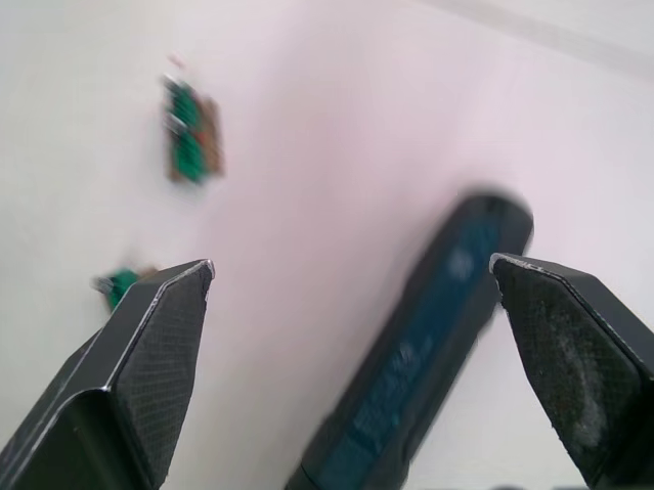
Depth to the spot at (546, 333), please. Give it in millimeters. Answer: It's 79 millimeters away.
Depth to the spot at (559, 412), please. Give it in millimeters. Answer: It's 75 millimeters away.
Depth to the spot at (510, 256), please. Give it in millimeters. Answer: It's 99 millimeters away.
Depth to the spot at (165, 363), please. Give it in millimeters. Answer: It's 72 millimeters away.
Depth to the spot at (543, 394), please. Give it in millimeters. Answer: It's 81 millimeters away.
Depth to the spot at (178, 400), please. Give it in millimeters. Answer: It's 78 millimeters away.
